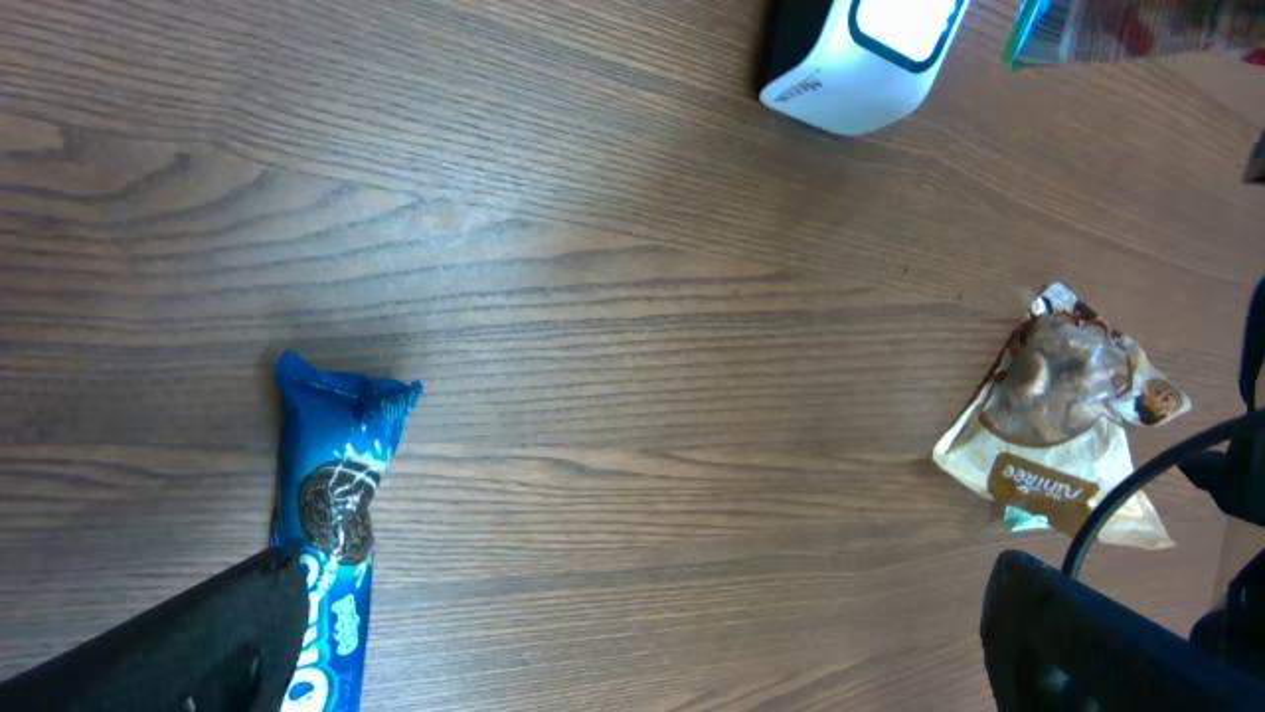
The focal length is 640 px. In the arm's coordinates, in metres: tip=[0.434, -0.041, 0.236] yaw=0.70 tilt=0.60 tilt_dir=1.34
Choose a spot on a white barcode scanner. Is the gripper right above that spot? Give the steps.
White barcode scanner: at (854, 50)
Spot straight below the gripper: (392, 381)
Error right in the image ≈ 0.229 m
Error up in the image ≈ 0.172 m
Image right, in the arm's axes = (cos(yaw), sin(yaw)) = (cos(0.70), sin(0.70)) = (0.765, 0.644)
Image up, in the arm's axes = (-sin(yaw), cos(yaw)) = (-0.644, 0.765)
Move = error right × image right + error up × image up = 0.229 × (0.765, 0.644) + 0.172 × (-0.644, 0.765) = (0.064, 0.279) m
Target = tip + move = (0.434, -0.041) + (0.064, 0.279) = (0.498, 0.238) m
Distance to move = √(0.064² + 0.279²) = 0.286 m
Lined up (within 0.02 m)? 0.286 ≥ 0.02, so no
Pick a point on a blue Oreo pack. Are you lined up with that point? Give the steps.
Blue Oreo pack: at (348, 408)
Spot straight below the gripper: (392, 381)
Error right in the image ≈ -0.019 m
Error up in the image ≈ -0.009 m
Image right, in the arm's axes = (cos(yaw), sin(yaw)) = (cos(0.70), sin(0.70)) = (0.765, 0.644)
Image up, in the arm's axes = (-sin(yaw), cos(yaw)) = (-0.644, 0.765)
Move = error right × image right + error up × image up = -0.019 × (0.765, 0.644) + (-0.009) × (-0.644, 0.765) = (-0.009, -0.019) m
Target = tip + move = (0.434, -0.041) + (-0.009, -0.019) = (0.425, -0.060) m
Distance to move = √((-0.009)² + (-0.019)²) = 0.021 m
Lined up (within 0.02 m)? 0.021 ≥ 0.02, so no
